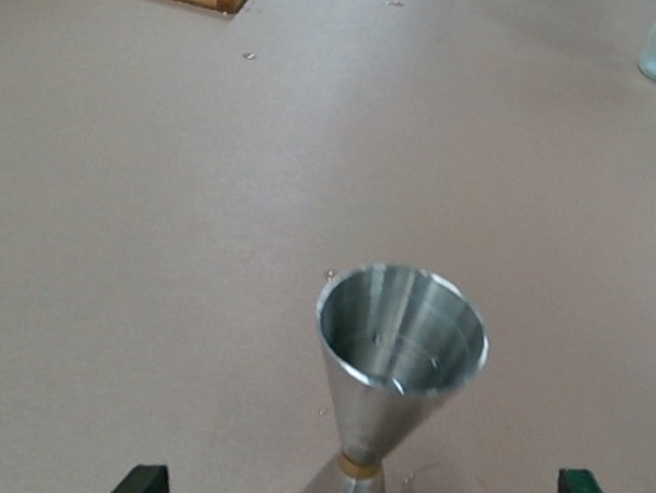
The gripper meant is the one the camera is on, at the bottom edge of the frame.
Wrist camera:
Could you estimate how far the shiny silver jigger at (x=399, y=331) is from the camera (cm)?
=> 20.4 cm.
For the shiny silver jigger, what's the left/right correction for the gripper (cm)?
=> Right: 0.8 cm.
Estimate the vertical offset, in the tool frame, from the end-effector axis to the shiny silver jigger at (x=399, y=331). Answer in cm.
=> Up: 2.8 cm.
